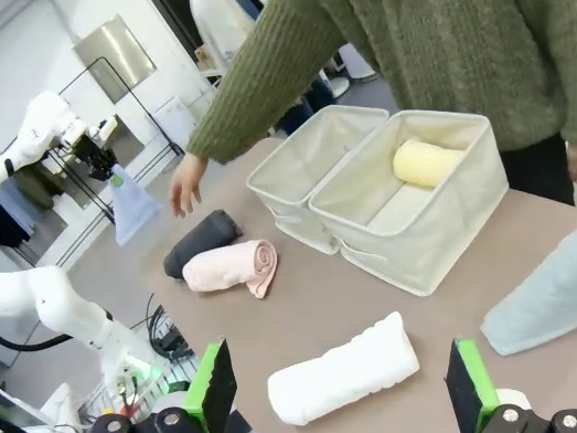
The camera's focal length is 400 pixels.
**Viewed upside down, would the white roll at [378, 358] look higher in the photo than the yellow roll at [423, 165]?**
yes

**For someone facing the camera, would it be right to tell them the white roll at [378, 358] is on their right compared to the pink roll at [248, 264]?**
no

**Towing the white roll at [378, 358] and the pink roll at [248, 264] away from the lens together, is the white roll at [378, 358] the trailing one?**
yes

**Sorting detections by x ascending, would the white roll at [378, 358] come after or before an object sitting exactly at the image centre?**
after

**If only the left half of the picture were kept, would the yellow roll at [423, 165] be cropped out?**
yes

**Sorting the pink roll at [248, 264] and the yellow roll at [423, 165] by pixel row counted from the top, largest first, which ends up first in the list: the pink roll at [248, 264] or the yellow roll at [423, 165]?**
the pink roll

